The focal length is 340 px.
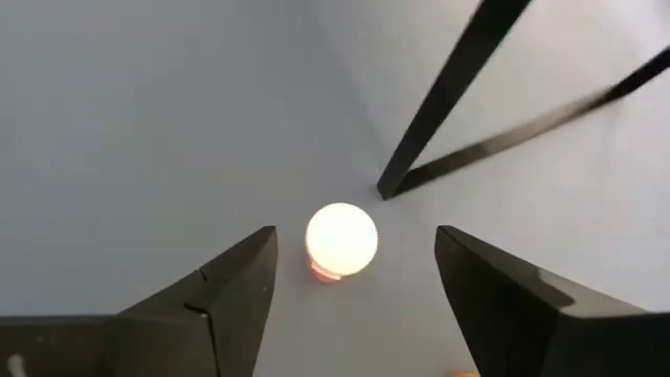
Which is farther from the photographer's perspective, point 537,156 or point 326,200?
point 537,156

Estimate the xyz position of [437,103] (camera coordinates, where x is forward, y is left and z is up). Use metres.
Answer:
(0.107, -0.033, 0.026)

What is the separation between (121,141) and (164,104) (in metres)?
0.03

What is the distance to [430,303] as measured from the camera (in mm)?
170

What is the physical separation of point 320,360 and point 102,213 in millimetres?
132

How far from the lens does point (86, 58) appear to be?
207 mm

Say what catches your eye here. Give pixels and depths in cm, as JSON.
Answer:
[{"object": "small pinkish bottle", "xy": [340, 241], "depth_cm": 11.6}]

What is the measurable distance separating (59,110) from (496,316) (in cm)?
23.7

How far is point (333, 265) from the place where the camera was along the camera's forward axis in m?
0.11

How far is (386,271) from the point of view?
175 mm

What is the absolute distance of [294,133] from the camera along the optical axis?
7.90 inches

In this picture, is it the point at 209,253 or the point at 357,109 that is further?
the point at 357,109

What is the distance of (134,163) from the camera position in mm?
185

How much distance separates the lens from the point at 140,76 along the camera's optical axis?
0.676 ft

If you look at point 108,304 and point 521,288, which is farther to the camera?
point 108,304

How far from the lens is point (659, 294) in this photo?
0.18m

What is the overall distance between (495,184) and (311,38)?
151 millimetres

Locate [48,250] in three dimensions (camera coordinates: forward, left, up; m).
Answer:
(0.165, 0.139, -0.032)
